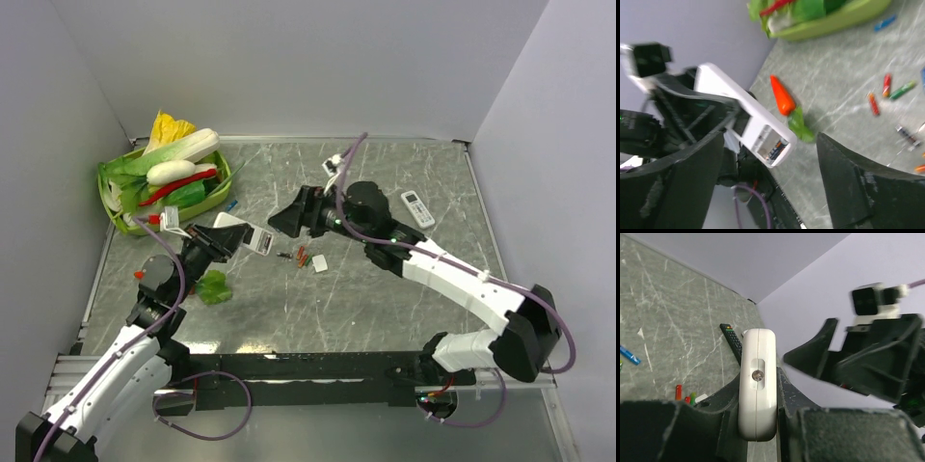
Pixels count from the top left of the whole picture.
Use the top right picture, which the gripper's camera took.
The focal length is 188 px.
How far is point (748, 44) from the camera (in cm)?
64.9
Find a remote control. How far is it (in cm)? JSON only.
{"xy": [758, 121], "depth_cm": 18.8}
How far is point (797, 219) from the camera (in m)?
0.41
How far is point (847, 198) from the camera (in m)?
0.08
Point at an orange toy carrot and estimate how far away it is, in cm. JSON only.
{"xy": [782, 98], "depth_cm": 50.3}
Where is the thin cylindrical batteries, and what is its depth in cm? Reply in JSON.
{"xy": [872, 104], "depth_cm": 35.7}
